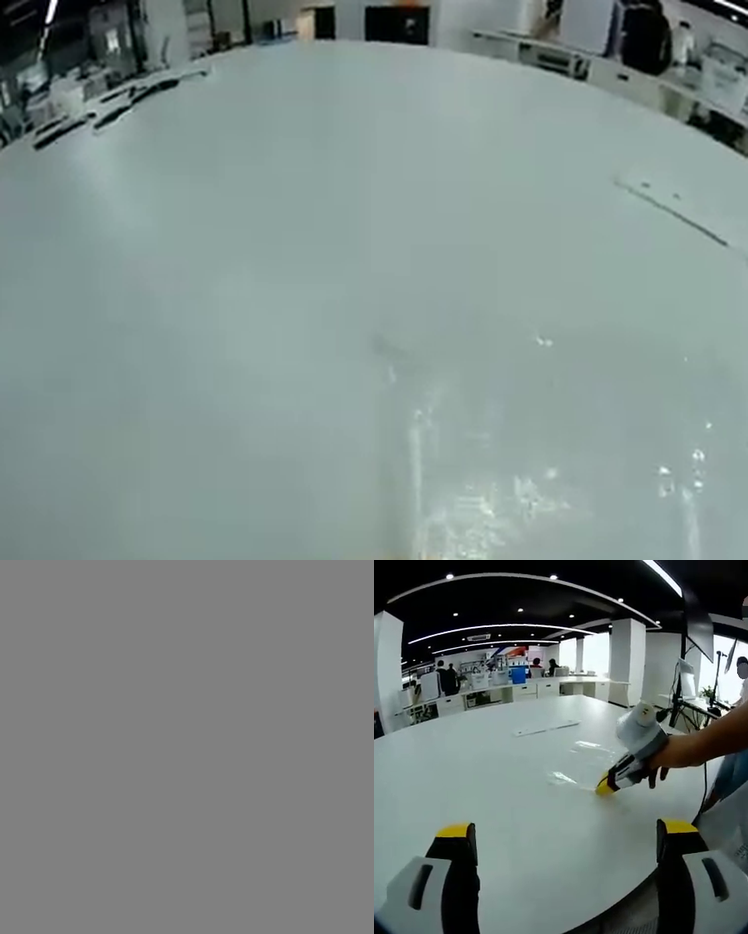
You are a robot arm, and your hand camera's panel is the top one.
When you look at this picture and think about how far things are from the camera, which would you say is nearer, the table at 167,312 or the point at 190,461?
point at 190,461

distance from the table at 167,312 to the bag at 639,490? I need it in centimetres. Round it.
25

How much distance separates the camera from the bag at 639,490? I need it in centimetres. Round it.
12

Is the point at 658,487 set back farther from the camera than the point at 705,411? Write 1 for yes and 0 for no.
0

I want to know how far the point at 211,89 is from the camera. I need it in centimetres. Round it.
74

